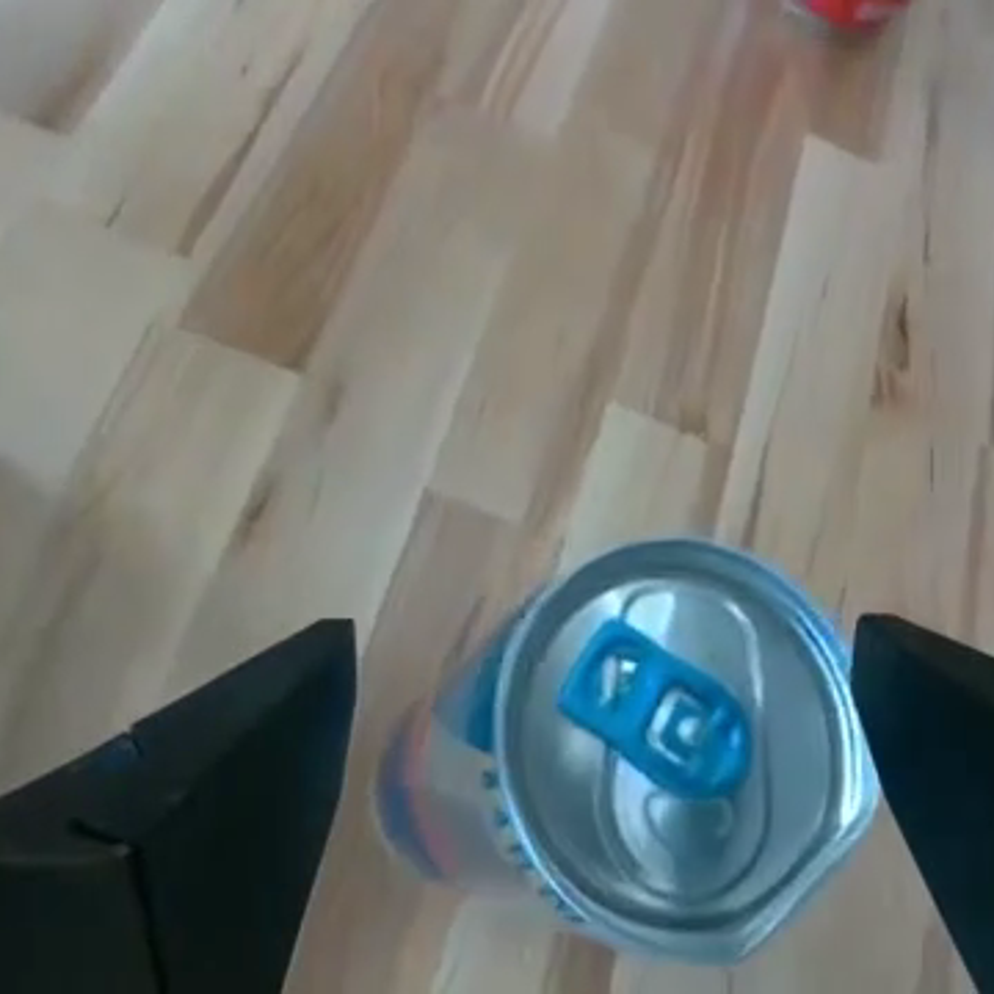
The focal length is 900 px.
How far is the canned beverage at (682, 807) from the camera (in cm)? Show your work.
Actual size ≈ 5.0 cm
Endpoints: (507, 624), (787, 918)
Size in the image = √((787 - 507)² + (918 - 624)²) = 406 px
Distance = focal length · actual size / size in the image = 900 · 5.0 / 406 = 11.1 cm
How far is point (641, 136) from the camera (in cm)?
32.1
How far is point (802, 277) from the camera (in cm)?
32.0
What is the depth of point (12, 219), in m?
0.252
